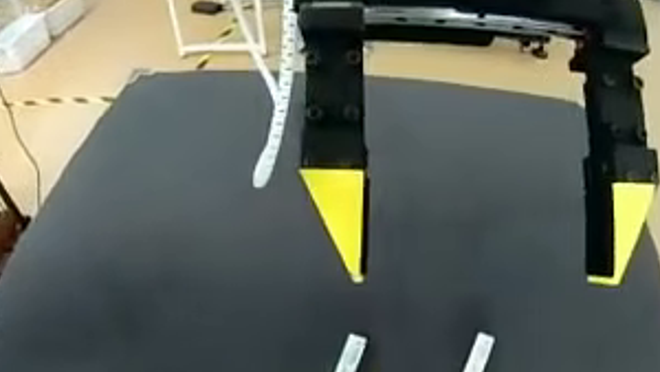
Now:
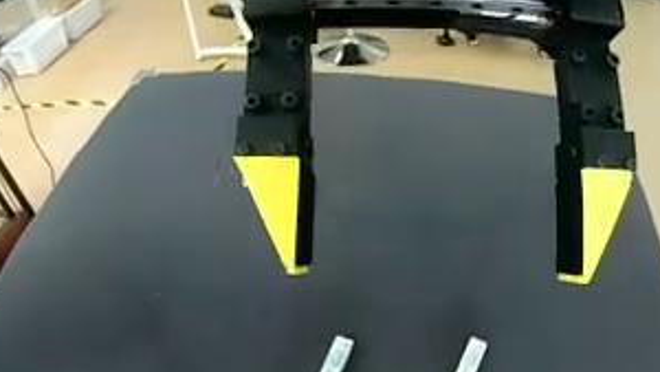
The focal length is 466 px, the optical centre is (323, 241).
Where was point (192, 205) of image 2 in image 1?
[197, 206]
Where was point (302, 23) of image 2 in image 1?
[356, 37]
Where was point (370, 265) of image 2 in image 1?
[378, 264]
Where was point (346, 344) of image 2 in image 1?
[360, 342]
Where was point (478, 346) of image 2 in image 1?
[486, 342]
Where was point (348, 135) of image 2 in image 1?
hidden
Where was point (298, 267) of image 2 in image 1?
[360, 275]
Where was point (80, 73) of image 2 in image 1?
[62, 71]
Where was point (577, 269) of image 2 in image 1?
[608, 272]
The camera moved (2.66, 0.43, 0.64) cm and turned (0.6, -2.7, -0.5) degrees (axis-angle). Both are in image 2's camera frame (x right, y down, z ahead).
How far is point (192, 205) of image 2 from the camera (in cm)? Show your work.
Same point in image 1: (197, 206)
Lens distortion: small
With the camera's turn undone = (197, 206) rotated by (-0.6, 2.7, 0.5) degrees = (221, 210)
Disparity in x = 221 - 192 = 29 px
Pixels from centre = 221 - 323 = -102 px
Depth = (focal length * move right - pixels from centre * move ahead) / disparity = (466 * 2.66 - (-102) * 0.64) / 29 = (1239.56 - (-65.28)) / 29 = 1304.84 / 29 = 45.0 cm
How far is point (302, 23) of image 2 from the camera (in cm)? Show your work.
Same point in image 1: (356, 37)
Lens distortion: too large to triangulate
Depth: about 14.4 cm
